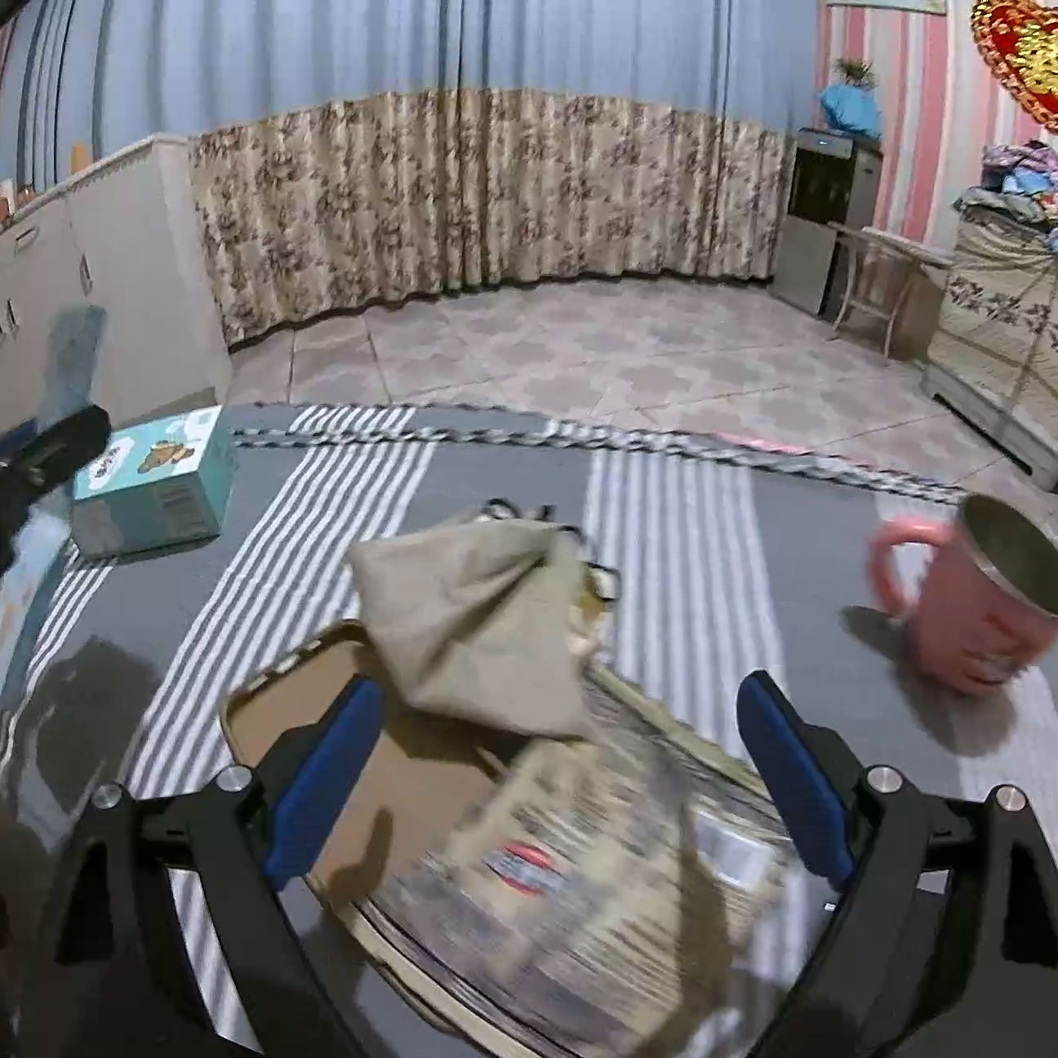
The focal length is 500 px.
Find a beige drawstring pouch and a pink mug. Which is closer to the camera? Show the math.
Beige drawstring pouch: pixel (474, 629), depth ≈ 16.4 cm
Pink mug: pixel (980, 605), depth ≈ 14.2 cm
Compare the depths: 14.2 < 16.4
Closer to the camera: pink mug
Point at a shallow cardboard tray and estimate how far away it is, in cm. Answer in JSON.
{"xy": [393, 776], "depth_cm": 15.1}
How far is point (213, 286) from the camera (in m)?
1.422
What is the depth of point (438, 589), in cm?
16.0
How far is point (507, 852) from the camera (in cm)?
12.4
